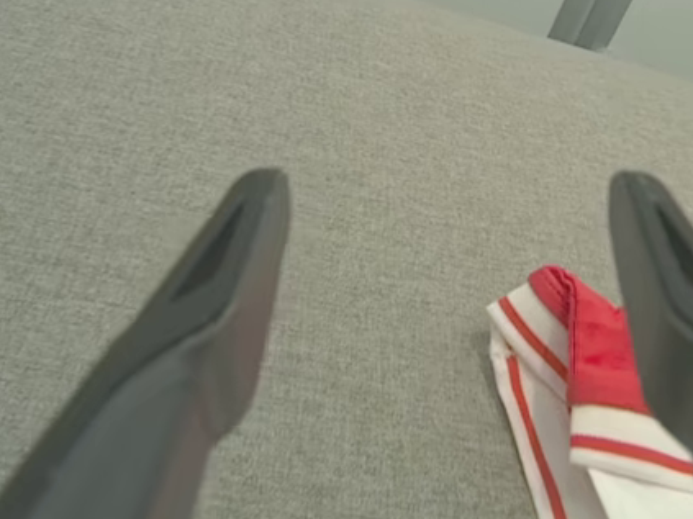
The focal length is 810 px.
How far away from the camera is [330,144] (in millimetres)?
307

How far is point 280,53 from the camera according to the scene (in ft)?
1.14

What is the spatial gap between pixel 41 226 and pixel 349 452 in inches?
4.38

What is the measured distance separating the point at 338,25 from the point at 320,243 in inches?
6.20

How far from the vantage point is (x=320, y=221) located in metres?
0.28

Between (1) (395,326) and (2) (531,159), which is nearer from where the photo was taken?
(1) (395,326)

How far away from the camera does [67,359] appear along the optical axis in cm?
21.8

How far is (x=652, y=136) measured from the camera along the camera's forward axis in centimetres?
38.6

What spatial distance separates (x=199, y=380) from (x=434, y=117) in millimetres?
273

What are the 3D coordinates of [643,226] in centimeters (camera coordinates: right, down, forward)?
(3.6, -0.4, 9.4)

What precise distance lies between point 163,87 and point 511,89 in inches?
6.64

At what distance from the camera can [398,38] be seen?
1.281ft

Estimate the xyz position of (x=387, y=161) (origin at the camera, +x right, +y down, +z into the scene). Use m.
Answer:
(0.016, -0.038, 0.309)

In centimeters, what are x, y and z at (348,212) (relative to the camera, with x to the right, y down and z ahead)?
(0.1, -1.7, 28.2)

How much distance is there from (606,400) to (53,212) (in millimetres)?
172

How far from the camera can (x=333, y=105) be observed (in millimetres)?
329

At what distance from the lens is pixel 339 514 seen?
210 millimetres

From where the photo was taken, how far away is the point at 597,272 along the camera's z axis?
294 millimetres
